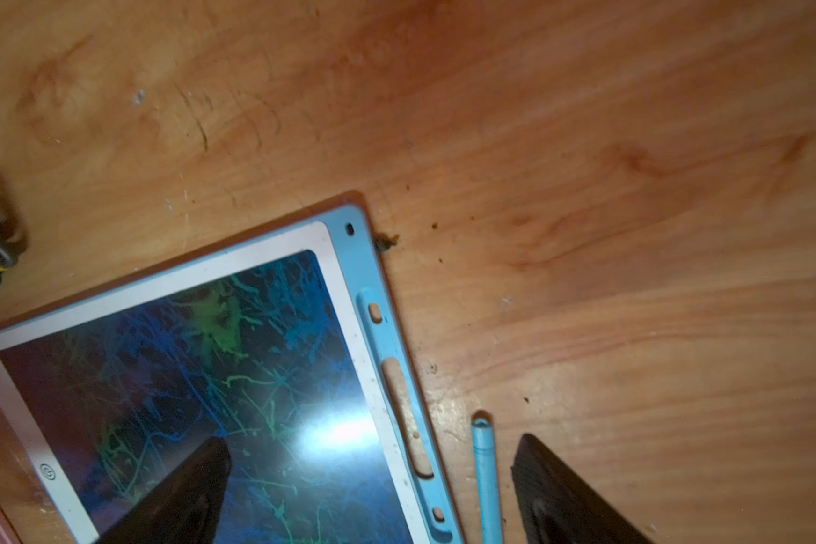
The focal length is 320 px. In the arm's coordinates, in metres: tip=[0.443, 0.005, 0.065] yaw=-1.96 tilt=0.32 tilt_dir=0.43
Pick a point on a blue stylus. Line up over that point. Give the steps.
Blue stylus: pixel (482, 431)
Where the gripper would land: (399, 375)
Offset right in the picture ≈ 0.036 m
Offset up in the picture ≈ -0.019 m
Picture right, in the arm's axes = (cos(yaw), sin(yaw)) = (cos(-1.96), sin(-1.96)) = (-0.379, -0.925)
Picture up, in the arm's axes = (-sin(yaw), cos(yaw)) = (0.925, -0.379)
Move = offset right * picture right + offset up * picture up = 0.036 * (-0.379, -0.925) + (-0.019) * (0.925, -0.379) = (-0.031, -0.026) m
Goal = tip + move = (0.443, 0.005) + (-0.031, -0.026) = (0.412, -0.021) m
Distance to move = sqrt((-0.031)^2 + (-0.026)^2) = 0.040 m
Lined up before moving (within 0.02 m)? 0.040 >= 0.02, so no
